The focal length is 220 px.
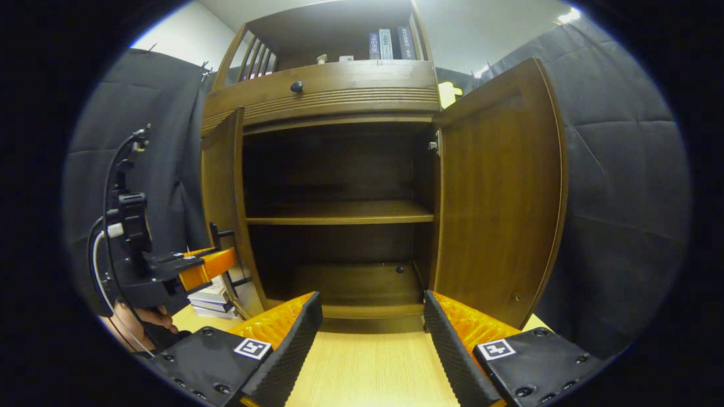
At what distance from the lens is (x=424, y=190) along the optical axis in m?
0.51

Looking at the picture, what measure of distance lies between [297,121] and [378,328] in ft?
2.01

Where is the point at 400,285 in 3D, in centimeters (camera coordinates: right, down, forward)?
(11.8, 29.4, 61.0)

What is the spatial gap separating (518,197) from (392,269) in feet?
2.10

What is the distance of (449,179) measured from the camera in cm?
32.8

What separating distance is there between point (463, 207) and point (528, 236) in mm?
143

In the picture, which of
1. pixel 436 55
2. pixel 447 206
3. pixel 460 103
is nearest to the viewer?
pixel 460 103

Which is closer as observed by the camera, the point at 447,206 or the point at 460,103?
the point at 460,103

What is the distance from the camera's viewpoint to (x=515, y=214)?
0.529 feet

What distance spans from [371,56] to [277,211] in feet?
1.83

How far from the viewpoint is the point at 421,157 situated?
533 millimetres

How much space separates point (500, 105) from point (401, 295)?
57.6cm

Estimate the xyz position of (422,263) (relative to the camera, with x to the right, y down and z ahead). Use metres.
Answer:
(0.168, 0.189, 0.547)

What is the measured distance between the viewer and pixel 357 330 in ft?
1.60

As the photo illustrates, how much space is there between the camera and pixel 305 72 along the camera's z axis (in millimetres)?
352

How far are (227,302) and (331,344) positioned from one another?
1.098 ft

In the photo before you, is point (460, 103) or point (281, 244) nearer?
point (460, 103)

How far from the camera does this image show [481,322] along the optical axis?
0.08 meters

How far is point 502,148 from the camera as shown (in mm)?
174

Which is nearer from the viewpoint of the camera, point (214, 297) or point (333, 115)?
point (333, 115)

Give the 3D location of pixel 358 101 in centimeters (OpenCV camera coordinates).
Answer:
(-0.9, -21.6, 35.2)

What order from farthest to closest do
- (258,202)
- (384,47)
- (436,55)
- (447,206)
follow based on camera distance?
(436,55) > (258,202) > (384,47) > (447,206)

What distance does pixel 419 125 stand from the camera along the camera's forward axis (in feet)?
1.32
